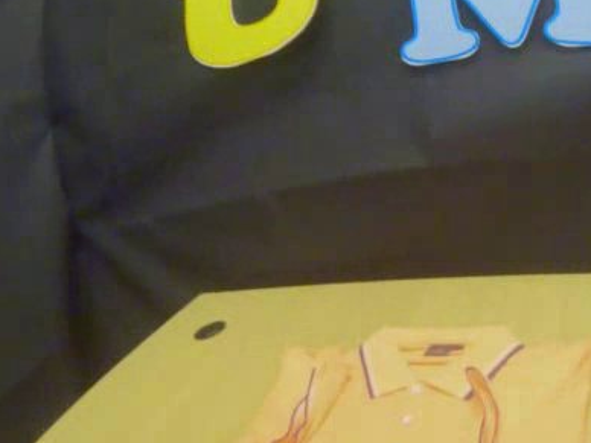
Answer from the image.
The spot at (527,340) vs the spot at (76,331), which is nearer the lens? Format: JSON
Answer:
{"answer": "spot at (527,340)"}
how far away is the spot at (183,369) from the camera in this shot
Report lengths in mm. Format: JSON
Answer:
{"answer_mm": 641}
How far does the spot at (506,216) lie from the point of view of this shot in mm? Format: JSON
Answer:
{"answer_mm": 626}
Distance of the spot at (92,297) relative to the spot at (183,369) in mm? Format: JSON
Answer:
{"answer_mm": 624}
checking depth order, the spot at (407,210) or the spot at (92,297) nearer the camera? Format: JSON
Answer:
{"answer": "spot at (407,210)"}
